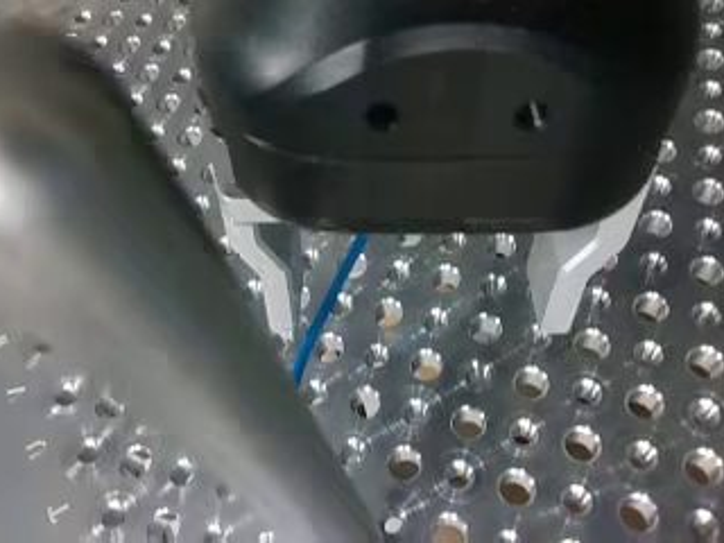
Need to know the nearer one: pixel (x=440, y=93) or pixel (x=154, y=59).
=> pixel (x=440, y=93)
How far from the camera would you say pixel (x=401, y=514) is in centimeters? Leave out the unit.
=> 16.9
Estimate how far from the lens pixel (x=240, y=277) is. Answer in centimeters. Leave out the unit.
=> 21.3
